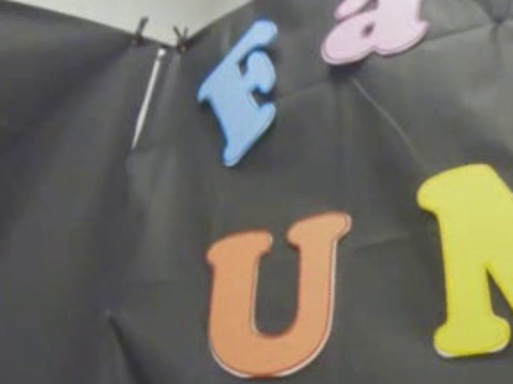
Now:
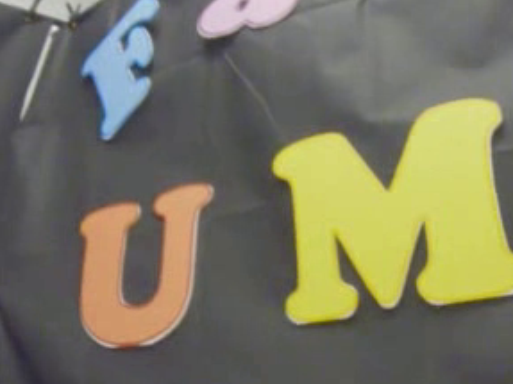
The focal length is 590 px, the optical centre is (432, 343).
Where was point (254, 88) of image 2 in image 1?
[390, 117]
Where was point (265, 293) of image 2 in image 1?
[409, 325]
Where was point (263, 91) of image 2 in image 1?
[400, 121]
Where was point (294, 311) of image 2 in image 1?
[442, 344]
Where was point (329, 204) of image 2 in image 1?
[479, 236]
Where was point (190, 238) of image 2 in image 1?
[328, 268]
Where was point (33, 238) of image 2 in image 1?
[153, 264]
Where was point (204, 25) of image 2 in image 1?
[329, 51]
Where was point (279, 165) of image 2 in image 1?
[424, 196]
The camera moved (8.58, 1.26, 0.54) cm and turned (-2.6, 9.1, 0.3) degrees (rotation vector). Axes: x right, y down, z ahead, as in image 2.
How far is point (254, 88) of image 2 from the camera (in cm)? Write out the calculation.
In image 1: (390, 117)
Lens distortion: too large to triangulate
Estimated depth ~ 93.1 cm
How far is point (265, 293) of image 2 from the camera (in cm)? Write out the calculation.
In image 1: (409, 325)
Lens distortion: too large to triangulate
Estimated depth ~ 87.6 cm
